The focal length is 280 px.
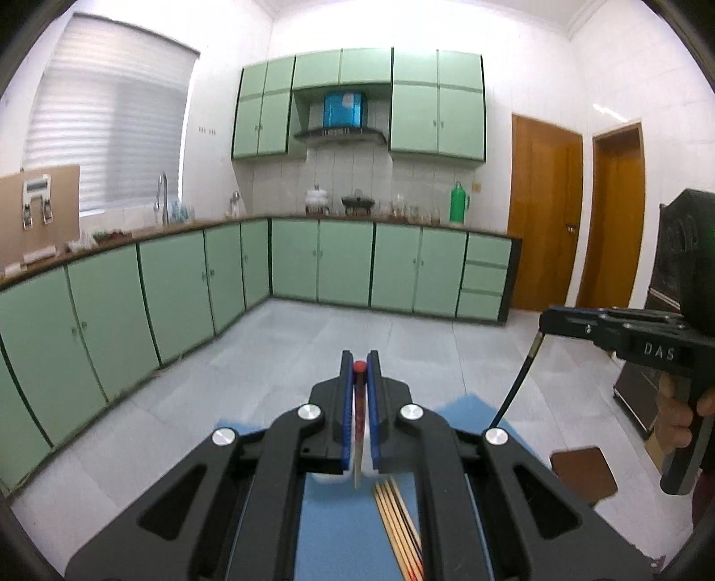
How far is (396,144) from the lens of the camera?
77.54 inches

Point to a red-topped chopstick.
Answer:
(358, 415)

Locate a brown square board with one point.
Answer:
(583, 473)

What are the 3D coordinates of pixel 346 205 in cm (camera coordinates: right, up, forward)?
(-11.5, 77.1, 234.0)

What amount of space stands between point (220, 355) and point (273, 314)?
2.304ft

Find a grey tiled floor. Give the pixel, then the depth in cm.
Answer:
(312,339), 183.0 cm

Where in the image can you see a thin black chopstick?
(518, 380)

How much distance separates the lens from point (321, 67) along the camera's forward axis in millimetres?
1845

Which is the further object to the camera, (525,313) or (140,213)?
(525,313)

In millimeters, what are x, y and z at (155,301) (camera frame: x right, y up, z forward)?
(-1080, -43, 1165)

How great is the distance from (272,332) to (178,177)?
1470 mm

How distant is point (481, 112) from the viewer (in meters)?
1.719

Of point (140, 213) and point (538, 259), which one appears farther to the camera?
point (538, 259)

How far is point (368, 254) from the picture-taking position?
2203 millimetres

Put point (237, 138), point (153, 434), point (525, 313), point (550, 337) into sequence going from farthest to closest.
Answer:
1. point (525, 313)
2. point (237, 138)
3. point (550, 337)
4. point (153, 434)

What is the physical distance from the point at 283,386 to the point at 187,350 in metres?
0.692

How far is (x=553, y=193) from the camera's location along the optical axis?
2.151m

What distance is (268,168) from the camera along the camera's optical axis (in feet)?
8.849

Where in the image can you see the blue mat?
[330,532]

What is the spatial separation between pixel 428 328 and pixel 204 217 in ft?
6.989

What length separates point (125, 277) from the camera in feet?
3.146

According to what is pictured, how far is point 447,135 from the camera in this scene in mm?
1852
